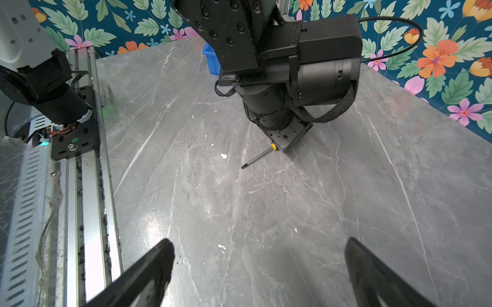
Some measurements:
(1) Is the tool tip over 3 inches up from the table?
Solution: yes
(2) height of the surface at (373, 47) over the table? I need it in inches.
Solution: 1.6 inches
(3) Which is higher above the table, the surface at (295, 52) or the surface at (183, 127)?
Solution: the surface at (295, 52)
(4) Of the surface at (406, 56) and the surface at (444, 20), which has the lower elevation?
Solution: the surface at (406, 56)
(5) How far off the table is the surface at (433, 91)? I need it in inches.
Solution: 0.8 inches
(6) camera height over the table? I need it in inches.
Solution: 11.2 inches
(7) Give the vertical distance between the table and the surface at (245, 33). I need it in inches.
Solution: 8.8 inches
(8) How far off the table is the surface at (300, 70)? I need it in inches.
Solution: 7.7 inches
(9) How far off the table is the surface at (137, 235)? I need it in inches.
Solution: 0.0 inches
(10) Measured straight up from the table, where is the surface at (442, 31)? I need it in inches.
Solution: 5.0 inches
